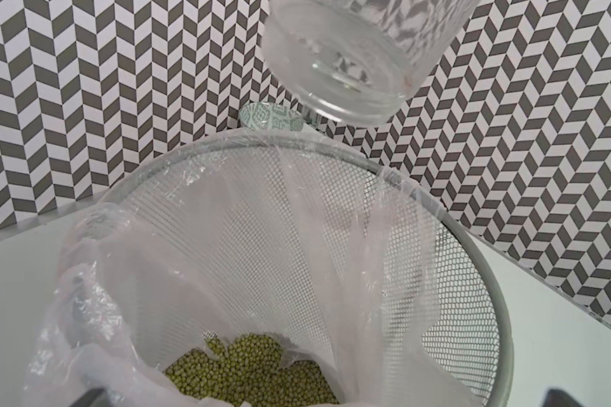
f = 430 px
**Question:** Operator question: is the mung beans seen at (250, 372) to the gripper's left in this view?
**Answer:** yes

**Question:** 0.1 m forward along the gripper axis — would that still leave it short of the mung beans seen at (250, 372)?
**Answer:** yes

